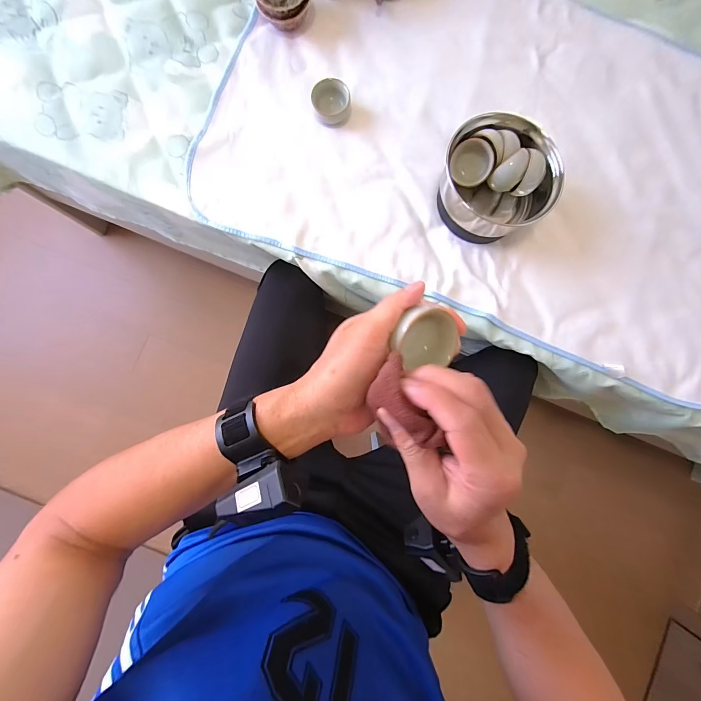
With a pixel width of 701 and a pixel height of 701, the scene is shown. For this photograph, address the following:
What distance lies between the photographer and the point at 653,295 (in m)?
0.545

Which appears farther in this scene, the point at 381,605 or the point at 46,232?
the point at 46,232

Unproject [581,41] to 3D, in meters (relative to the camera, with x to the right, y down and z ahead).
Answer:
(0.385, -0.515, 0.567)

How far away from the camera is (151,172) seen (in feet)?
1.718

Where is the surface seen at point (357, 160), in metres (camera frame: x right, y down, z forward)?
(0.010, -0.299, 0.535)

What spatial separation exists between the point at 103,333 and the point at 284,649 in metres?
1.295

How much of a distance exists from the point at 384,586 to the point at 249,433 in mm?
242

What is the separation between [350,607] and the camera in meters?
0.318

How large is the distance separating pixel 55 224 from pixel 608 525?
2.101m

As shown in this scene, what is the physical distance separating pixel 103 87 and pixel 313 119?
32.6 centimetres

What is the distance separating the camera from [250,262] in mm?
663

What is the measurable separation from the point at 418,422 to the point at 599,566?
152.2 centimetres

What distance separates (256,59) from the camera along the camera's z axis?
546 mm

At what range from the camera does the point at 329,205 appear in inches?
20.32

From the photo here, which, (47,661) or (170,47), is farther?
(170,47)

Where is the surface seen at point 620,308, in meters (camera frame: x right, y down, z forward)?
(0.428, -0.067, 0.539)

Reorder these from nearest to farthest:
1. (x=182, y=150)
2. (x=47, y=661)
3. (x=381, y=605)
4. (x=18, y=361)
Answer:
(x=47, y=661)
(x=381, y=605)
(x=182, y=150)
(x=18, y=361)

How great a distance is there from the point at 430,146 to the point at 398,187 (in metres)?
0.088

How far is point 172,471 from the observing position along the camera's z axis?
0.266 m

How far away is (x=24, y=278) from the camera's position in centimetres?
107.4

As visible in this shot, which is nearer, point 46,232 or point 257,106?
point 257,106

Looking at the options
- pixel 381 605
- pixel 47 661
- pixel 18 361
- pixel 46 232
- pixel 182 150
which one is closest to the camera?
pixel 47 661

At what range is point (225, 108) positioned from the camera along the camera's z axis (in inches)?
20.96
